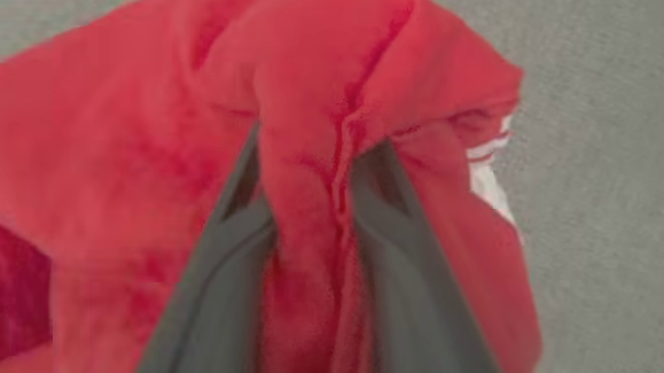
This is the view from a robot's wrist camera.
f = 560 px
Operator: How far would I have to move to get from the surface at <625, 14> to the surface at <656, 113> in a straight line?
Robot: 50 millimeters
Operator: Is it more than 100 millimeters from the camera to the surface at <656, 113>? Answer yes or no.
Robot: Yes
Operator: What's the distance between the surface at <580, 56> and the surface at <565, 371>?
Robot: 136 millimeters
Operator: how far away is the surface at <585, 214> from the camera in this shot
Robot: 242 millimeters
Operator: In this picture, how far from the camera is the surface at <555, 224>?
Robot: 241 millimeters
